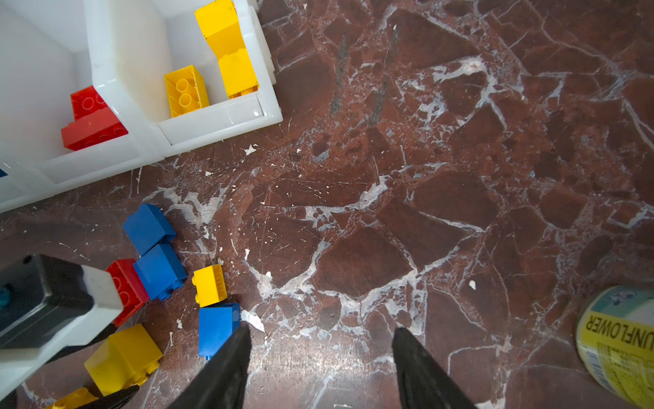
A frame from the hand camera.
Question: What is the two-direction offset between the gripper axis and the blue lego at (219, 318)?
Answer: 0.087 m left; 0.090 m down.

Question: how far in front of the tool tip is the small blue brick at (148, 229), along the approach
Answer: About 0.132 m.

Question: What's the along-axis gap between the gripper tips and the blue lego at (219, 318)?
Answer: About 0.081 m.

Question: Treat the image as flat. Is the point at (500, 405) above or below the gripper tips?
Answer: Below.

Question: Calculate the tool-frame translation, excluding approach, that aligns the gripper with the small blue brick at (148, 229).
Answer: 0.164 m left; 0.033 m down.

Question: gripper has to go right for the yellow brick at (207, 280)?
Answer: No.

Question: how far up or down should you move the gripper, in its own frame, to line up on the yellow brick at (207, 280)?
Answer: 0.066 m down.

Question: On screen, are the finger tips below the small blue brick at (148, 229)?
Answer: Yes.

